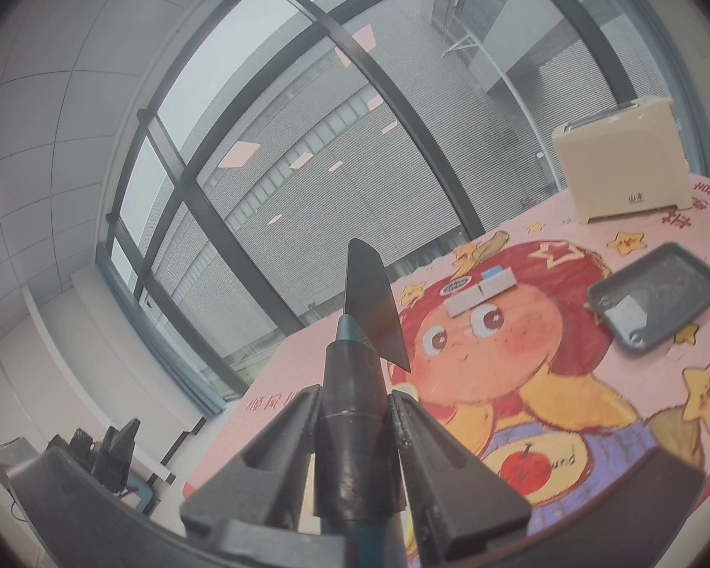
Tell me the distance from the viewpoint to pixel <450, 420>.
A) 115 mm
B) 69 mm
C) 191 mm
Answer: C
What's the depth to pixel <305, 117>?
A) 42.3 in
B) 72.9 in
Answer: A
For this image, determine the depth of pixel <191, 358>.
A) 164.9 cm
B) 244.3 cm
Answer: B
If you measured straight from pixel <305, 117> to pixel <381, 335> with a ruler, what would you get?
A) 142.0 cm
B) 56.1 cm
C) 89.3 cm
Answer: A
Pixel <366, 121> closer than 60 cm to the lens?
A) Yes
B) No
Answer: B
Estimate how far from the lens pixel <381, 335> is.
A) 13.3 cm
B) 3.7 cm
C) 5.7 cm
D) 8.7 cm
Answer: A
